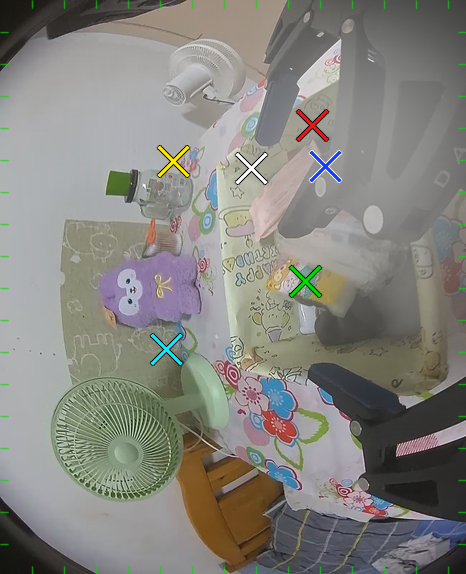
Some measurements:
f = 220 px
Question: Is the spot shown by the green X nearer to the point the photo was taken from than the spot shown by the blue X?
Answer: no

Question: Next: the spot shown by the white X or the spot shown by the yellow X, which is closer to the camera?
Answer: the spot shown by the white X

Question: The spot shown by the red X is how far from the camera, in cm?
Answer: approximately 13.5 centimeters

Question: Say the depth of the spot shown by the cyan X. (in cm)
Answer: approximately 49.3 centimeters

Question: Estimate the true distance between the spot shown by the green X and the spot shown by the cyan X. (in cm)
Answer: approximately 44.7 centimeters

